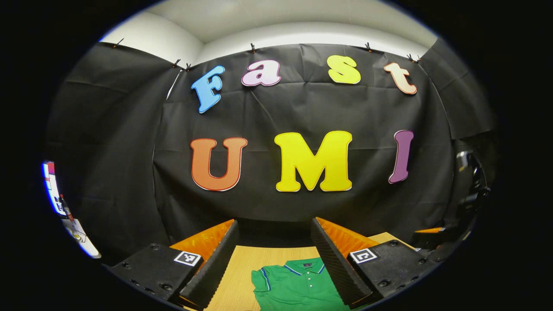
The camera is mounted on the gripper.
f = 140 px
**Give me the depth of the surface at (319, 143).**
around 51.9 cm

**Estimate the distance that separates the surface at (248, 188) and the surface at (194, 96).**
around 63.5 cm

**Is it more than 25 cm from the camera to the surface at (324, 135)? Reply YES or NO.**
YES

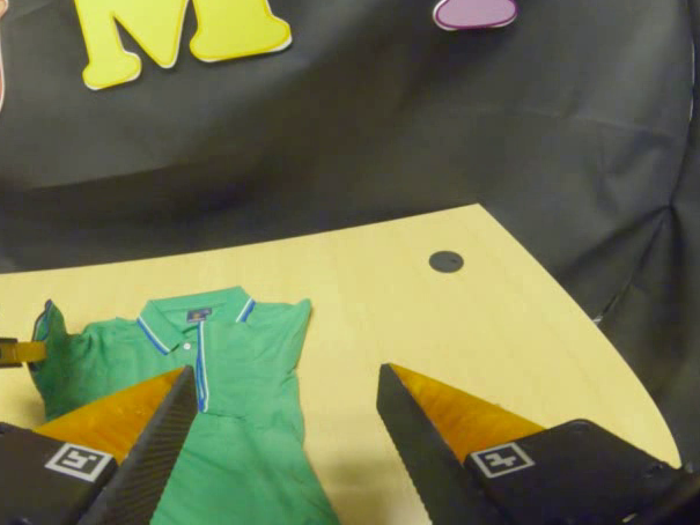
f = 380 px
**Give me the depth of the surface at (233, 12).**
around 37.7 cm

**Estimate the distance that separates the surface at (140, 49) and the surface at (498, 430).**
around 60.9 cm

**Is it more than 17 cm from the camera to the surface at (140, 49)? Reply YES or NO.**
YES

